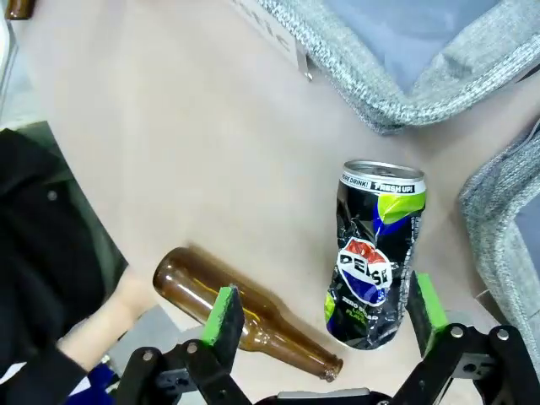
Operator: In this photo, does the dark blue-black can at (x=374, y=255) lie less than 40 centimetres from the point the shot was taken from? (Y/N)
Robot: Y
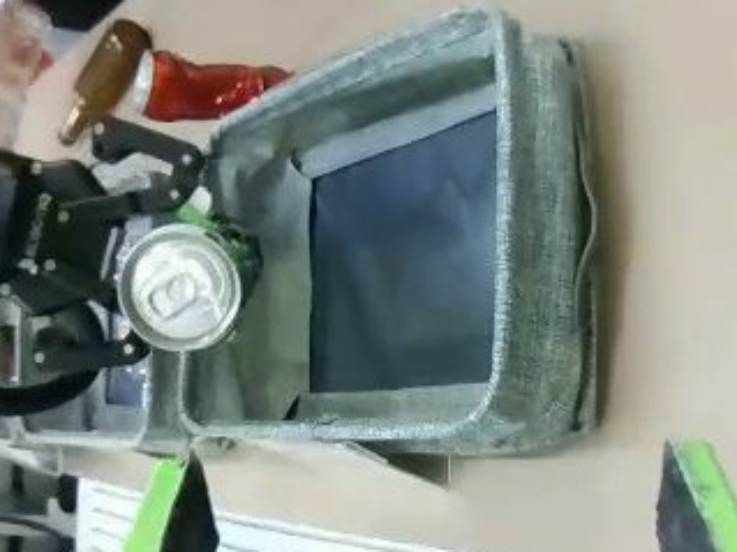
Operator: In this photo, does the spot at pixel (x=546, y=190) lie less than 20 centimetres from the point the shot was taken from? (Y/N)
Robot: N
